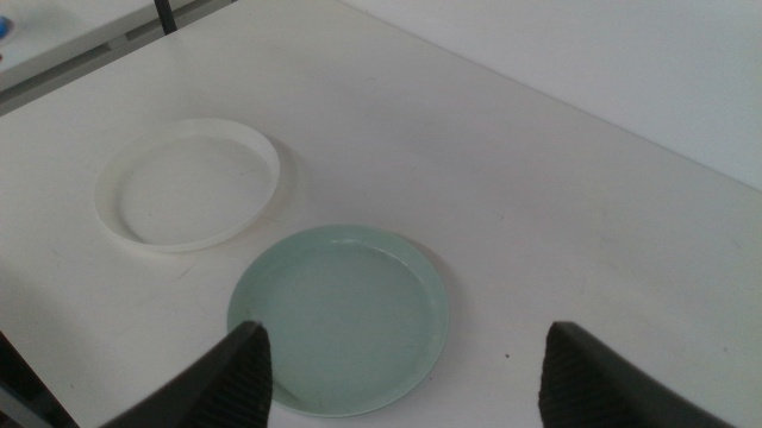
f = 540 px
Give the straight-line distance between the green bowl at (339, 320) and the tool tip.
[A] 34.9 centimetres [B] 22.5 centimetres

A

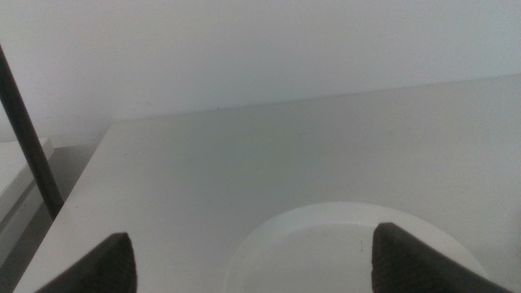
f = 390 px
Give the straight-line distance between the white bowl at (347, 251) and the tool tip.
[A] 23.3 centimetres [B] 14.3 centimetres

A

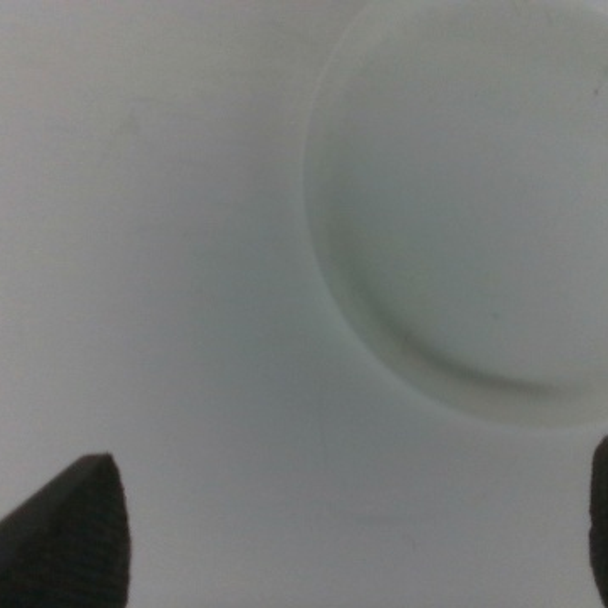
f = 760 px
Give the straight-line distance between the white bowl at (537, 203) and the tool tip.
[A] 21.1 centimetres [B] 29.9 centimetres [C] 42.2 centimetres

A

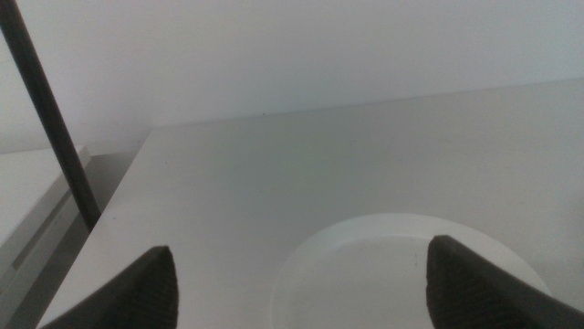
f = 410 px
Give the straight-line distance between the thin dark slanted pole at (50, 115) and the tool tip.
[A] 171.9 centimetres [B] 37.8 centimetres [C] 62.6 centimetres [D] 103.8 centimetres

B

